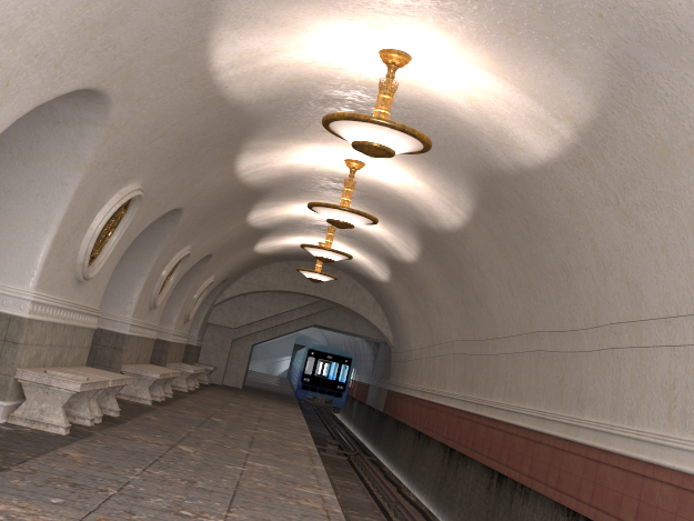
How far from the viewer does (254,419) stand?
17.3 m

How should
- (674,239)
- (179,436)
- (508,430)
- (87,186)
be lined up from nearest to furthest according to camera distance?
(674,239) → (87,186) → (179,436) → (508,430)

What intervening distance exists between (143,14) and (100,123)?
1.77 metres

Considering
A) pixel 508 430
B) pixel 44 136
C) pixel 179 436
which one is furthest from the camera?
pixel 508 430

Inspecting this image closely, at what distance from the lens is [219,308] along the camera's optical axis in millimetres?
28558

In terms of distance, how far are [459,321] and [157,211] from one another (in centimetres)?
670

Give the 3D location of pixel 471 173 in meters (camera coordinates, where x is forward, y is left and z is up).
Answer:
(11.54, -1.46, 1.01)

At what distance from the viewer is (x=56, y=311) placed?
10.1 m

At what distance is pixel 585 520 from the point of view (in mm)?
9742

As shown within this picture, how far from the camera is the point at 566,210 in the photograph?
9.75 metres

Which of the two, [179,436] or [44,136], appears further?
[179,436]

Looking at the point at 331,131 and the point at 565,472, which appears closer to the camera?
the point at 331,131

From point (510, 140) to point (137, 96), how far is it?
361 centimetres

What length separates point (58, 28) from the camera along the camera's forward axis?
6.29 m

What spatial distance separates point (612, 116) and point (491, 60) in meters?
1.21

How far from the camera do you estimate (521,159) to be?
9.88 meters

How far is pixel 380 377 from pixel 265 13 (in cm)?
2441

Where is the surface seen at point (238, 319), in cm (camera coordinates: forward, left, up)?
(2856, 314, -171)

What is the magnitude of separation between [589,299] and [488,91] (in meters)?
2.58

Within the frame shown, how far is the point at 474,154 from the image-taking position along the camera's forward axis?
10.8m

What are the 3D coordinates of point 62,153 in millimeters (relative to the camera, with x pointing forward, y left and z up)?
(8866, 2521, 944)

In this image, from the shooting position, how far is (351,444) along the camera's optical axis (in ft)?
95.2
